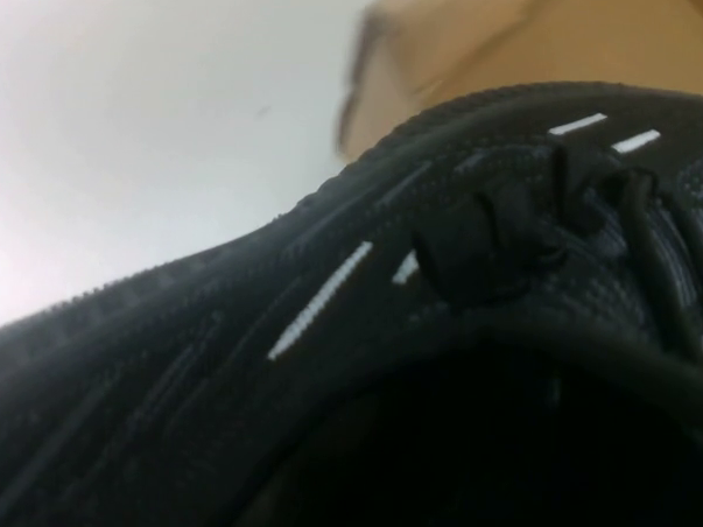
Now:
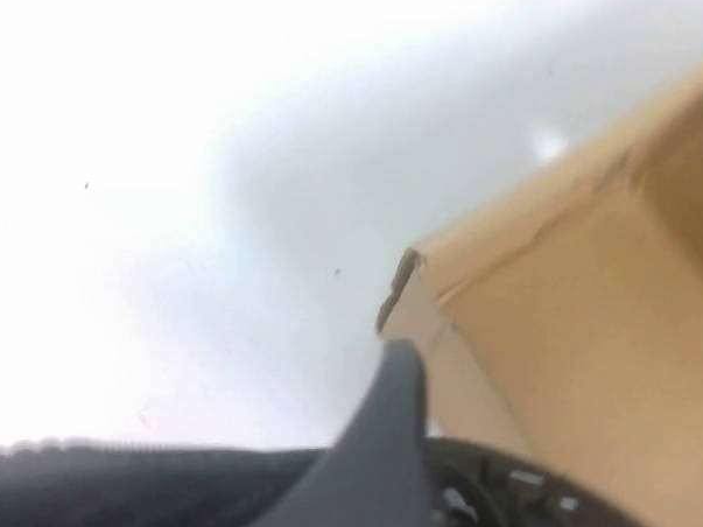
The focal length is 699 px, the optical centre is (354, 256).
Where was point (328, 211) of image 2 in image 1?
[220, 51]
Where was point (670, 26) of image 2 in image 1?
out of view
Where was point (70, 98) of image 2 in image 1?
out of view
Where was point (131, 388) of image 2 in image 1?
[13, 308]
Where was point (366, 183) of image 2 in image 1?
[262, 7]
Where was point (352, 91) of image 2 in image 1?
out of view
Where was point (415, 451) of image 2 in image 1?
on the gripper
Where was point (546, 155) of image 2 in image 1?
out of view
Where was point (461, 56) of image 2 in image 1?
out of view
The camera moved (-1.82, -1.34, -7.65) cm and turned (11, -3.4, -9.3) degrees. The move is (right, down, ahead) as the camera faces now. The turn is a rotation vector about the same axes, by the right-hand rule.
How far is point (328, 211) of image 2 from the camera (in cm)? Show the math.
Same point in image 1: (220, 51)
Lens distortion: small
Without the rotation = (220, 51) rotated by (-11, 3.4, 9.3) degrees = (289, 177)
Shift in x = 289 - 328 = -39 px
Pixels from centre = 289 - 354 = -65 px
Depth = (focal length × move right - pixels from centre × move ahead) / shift = (699 × (-1.82) - (-65) × (-7.65)) / (-39) = (-1272.18 - 497.25) / (-39) = -1769.43 / (-39) = 45.4 cm
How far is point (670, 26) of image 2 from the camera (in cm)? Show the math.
Same point in image 1: out of view, so can't triangulate
Depth by eye ≈ 53.3 cm
